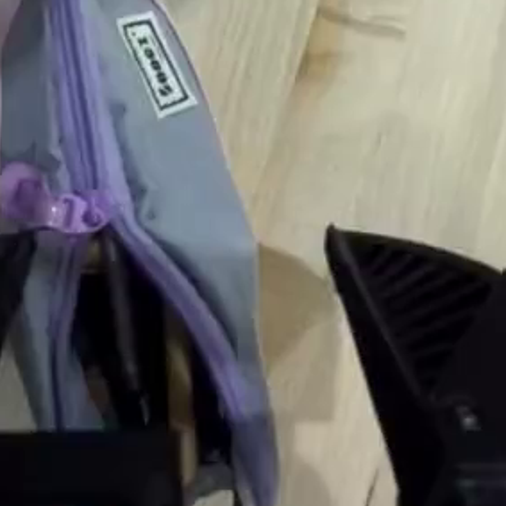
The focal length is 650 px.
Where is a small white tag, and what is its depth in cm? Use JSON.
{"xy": [172, 97], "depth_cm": 23.4}
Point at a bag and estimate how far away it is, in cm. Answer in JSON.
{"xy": [113, 181], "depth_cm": 20.4}
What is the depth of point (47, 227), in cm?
21.5
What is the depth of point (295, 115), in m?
0.305
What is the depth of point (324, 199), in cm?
30.4
